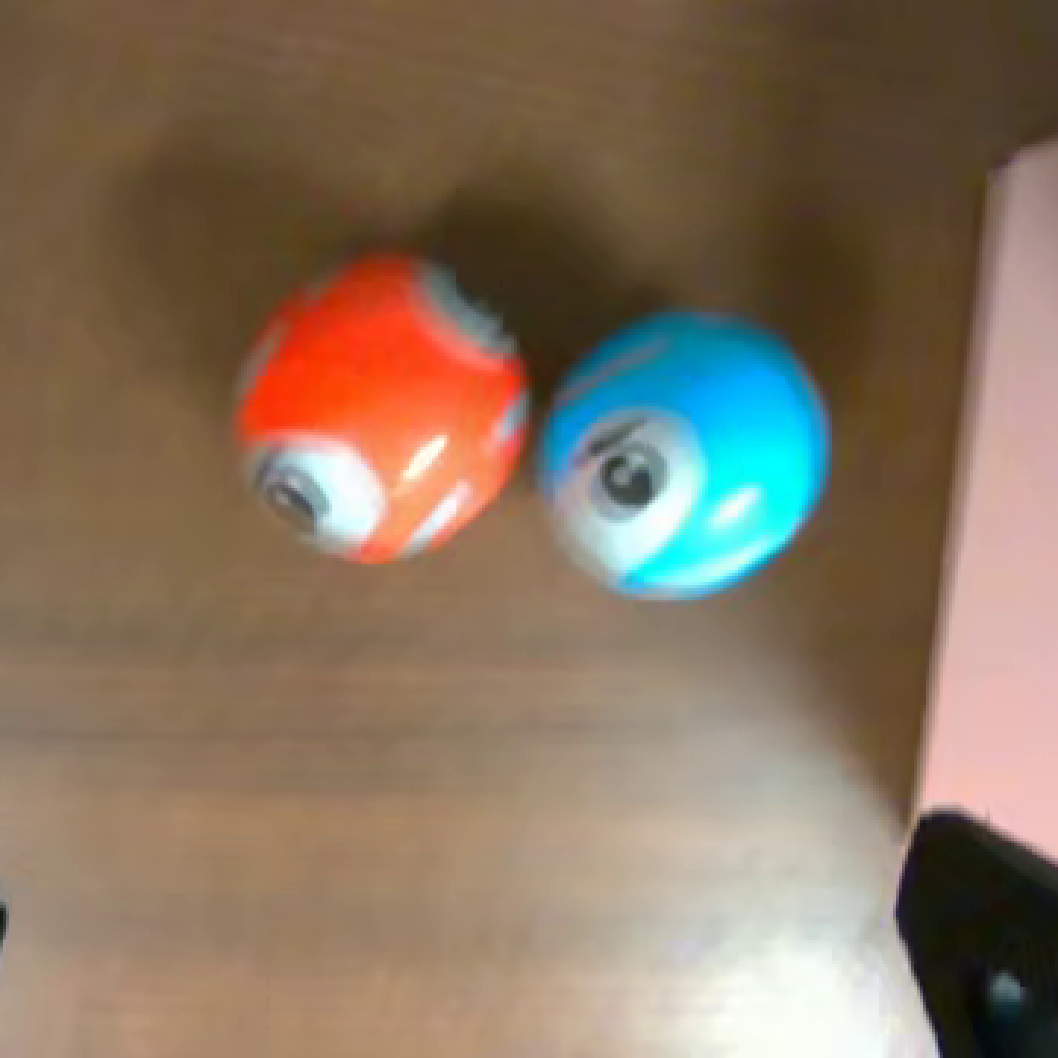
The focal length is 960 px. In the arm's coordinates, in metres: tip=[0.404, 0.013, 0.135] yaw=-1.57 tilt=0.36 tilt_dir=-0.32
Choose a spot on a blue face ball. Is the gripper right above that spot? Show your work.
Blue face ball: at (686, 424)
Where the gripper would land: (386, 597)
Offset right in the image: about 0.055 m
Offset up in the image: about 0.044 m
Image right, in the arm's axes = (cos(yaw), sin(yaw)) = (cos(-1.57), sin(-1.57)) = (0.001, -1.000)
Image up, in the arm's axes = (-sin(yaw), cos(yaw)) = (1.000, 0.001)
Move = offset right * image right + offset up * image up = 0.055 * (0.001, -1.000) + 0.044 * (1.000, 0.001) = (0.044, -0.055) m
New position = tip + move = (0.404, 0.013) + (0.044, -0.055) = (0.448, -0.042) m
Length of the move = sqrt(0.044^2 + (-0.055)^2) = 0.070 m
Lined up (within 0.02 m)? 0.070 >= 0.02, so no
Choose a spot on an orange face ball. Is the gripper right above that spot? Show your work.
Orange face ball: at (380, 427)
Where the gripper would land: (386, 597)
Offset right in the image: about -0.004 m
Offset up in the image: about 0.043 m
Image right, in the arm's axes = (cos(yaw), sin(yaw)) = (cos(-1.57), sin(-1.57)) = (0.001, -1.000)
Image up, in the arm's axes = (-sin(yaw), cos(yaw)) = (1.000, 0.001)
Move = offset right * image right + offset up * image up = -0.004 * (0.001, -1.000) + 0.043 * (1.000, 0.001) = (0.043, 0.004) m
New position = tip + move = (0.404, 0.013) + (0.043, 0.004) = (0.447, 0.017) m
Length of the move = sqrt(0.043^2 + 0.004^2) = 0.043 m
Lined up (within 0.02 m)? 0.043 >= 0.02, so no
